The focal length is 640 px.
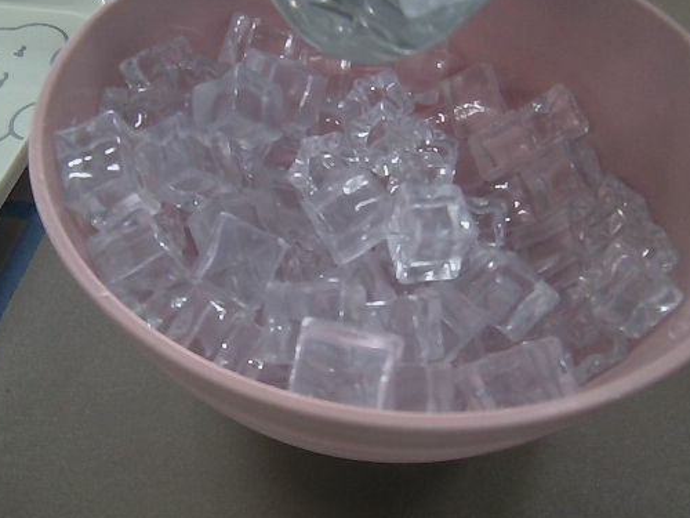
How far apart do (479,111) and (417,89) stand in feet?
0.121

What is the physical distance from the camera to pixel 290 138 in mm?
220

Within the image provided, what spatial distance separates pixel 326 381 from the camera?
0.153 meters

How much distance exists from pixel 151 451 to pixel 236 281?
3.12 inches

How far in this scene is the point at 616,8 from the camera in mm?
231

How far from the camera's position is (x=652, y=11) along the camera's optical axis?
8.78 inches

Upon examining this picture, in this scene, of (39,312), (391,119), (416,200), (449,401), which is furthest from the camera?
(39,312)

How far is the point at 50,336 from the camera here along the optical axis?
0.237m

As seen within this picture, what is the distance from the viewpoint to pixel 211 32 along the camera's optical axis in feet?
0.745

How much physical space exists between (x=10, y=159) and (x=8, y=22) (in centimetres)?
12.7

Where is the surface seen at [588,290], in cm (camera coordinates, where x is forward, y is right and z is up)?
(19.6, 7.3, -1.0)

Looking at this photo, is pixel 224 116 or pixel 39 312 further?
pixel 39 312

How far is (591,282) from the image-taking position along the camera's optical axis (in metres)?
0.198

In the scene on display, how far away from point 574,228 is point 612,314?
33 mm

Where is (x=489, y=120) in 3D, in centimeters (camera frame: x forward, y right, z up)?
(22.3, 4.9, 4.7)

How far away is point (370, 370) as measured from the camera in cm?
15.6

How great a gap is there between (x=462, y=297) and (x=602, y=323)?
0.044 m

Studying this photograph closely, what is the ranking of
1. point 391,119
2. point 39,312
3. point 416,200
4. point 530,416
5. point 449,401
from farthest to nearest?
point 39,312 > point 391,119 > point 416,200 > point 449,401 > point 530,416

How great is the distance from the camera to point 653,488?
216 mm

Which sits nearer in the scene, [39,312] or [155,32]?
[155,32]

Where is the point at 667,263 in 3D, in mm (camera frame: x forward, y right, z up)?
(201, 98, -1)

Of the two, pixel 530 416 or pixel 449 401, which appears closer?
pixel 530 416
